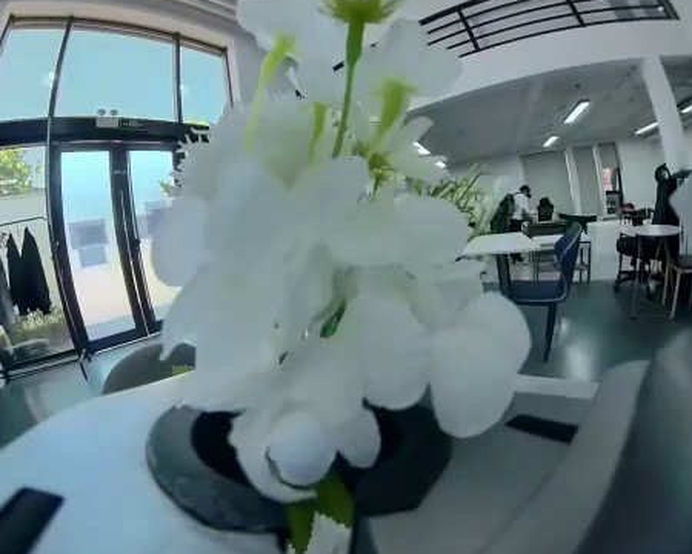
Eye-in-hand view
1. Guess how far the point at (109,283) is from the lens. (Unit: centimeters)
179.7 centimeters
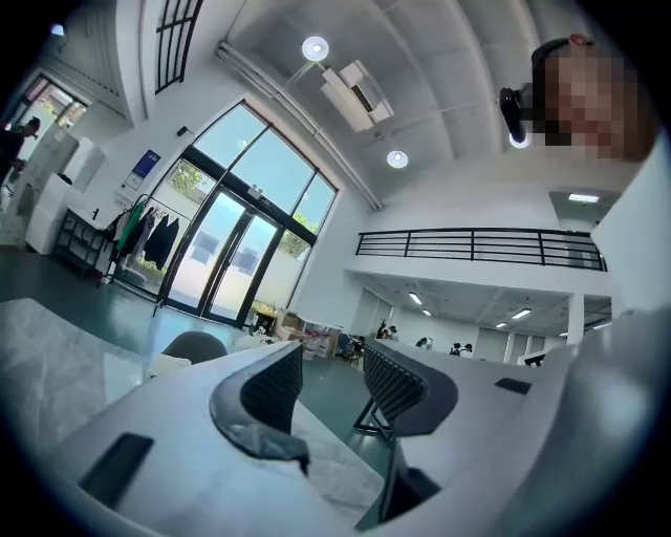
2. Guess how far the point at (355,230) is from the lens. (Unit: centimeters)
508.8 centimeters
